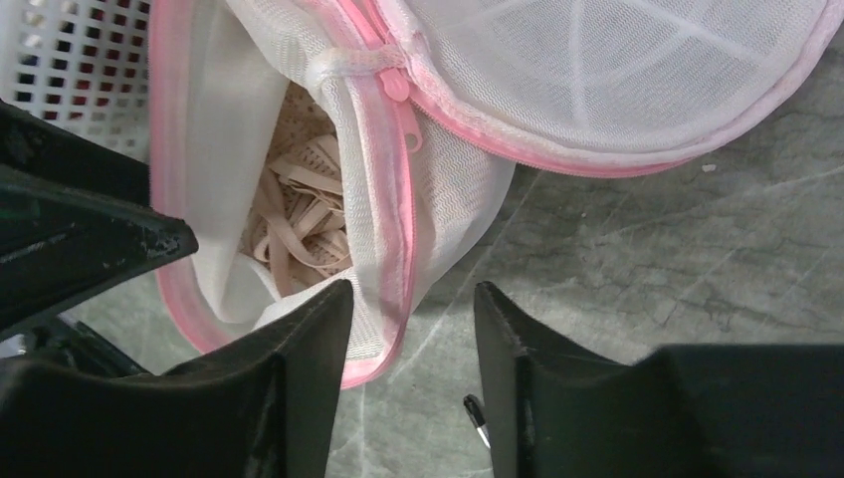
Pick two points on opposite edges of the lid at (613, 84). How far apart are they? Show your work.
Actual size ~ 12.5 cm
Endpoints: (415, 84), (799, 84)
Size in the image = 799 - 415 = 384 px
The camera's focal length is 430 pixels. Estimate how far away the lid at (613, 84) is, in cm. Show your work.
Distance from the camera = focal length * actual size / size in the image = 430 * 12.5 / 384 = 14.0 cm
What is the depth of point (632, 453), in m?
0.041
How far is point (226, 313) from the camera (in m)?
0.202
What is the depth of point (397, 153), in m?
0.135
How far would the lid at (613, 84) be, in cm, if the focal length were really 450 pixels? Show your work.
Distance from the camera = focal length * actual size / size in the image = 450 * 12.5 / 384 = 14.6 cm
